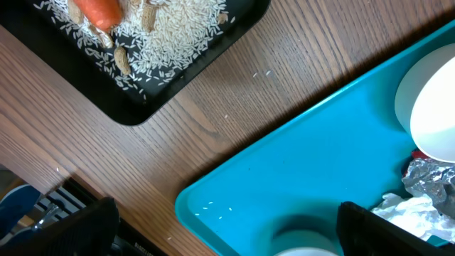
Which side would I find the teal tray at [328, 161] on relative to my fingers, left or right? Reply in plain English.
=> The teal tray at [328, 161] is positioned to the gripper's right.
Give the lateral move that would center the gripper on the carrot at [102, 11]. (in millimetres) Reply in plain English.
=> Taken left-right from the claw, the carrot at [102, 11] is located 103 mm left.
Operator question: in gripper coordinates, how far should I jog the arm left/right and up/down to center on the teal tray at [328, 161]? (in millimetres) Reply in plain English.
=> The sideways and vertical offset from the gripper's axis to the teal tray at [328, 161] is 124 mm right and 90 mm down.
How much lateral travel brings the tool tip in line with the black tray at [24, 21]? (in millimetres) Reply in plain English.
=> Laterally, the black tray at [24, 21] lies away from the gripper tips by 194 mm left.
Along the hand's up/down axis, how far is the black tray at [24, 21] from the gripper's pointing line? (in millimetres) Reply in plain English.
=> On the wrist cam picture, the black tray at [24, 21] is away from where the fingers aim, vertically, by 68 mm up.
